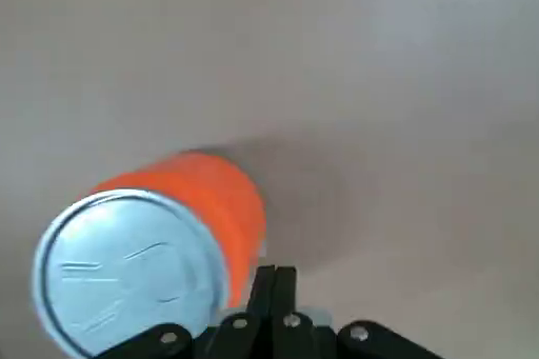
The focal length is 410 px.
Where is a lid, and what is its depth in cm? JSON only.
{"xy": [127, 262], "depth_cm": 32.3}
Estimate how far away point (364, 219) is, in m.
0.537
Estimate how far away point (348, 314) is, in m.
0.548
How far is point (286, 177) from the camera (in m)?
0.537
